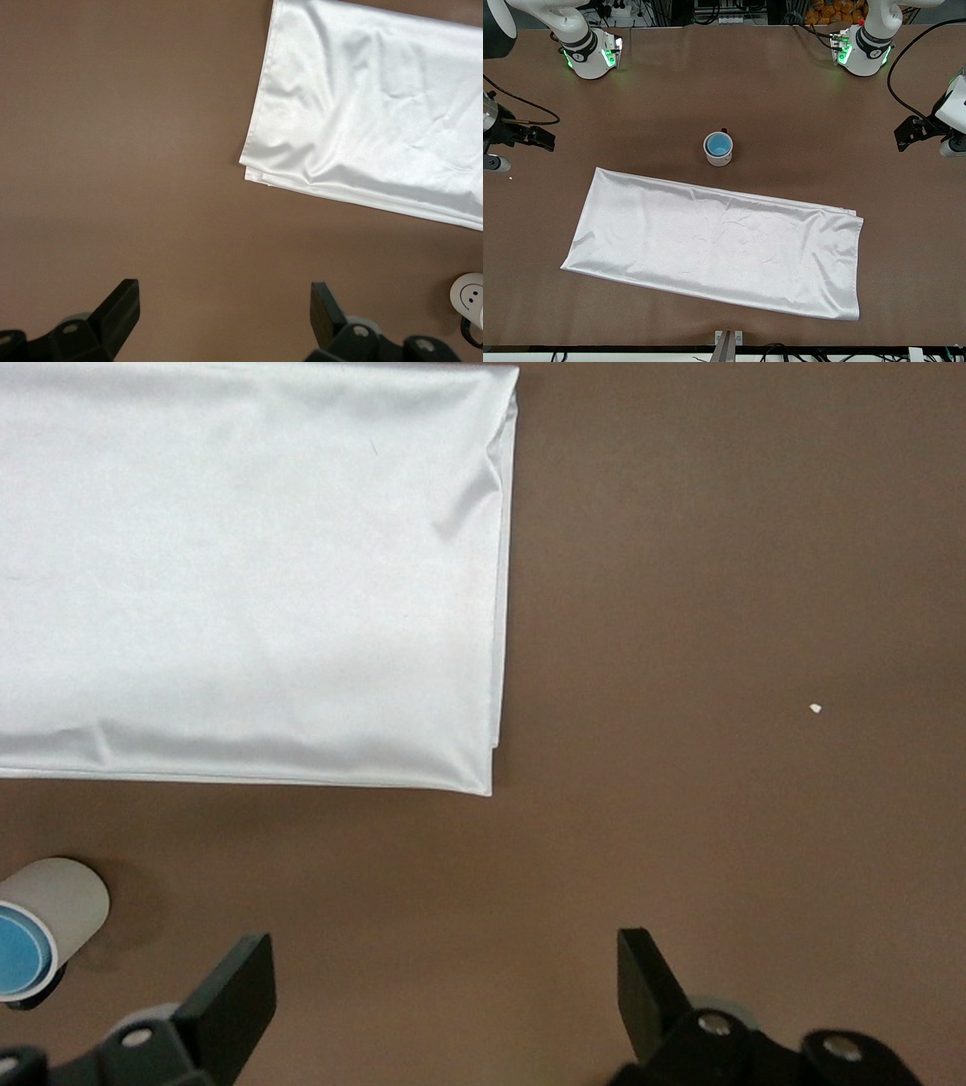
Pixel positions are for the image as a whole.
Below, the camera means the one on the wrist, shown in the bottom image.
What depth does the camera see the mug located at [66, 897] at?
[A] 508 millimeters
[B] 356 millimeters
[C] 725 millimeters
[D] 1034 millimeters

[A]

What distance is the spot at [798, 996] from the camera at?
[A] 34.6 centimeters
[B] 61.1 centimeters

[B]

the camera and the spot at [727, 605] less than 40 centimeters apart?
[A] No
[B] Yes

[A]

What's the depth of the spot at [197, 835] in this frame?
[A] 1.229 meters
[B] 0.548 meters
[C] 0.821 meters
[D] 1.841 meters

[B]

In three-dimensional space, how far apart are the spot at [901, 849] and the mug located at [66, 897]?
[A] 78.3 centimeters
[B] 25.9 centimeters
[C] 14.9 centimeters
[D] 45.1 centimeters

[A]

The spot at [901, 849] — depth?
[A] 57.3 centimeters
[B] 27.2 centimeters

[A]

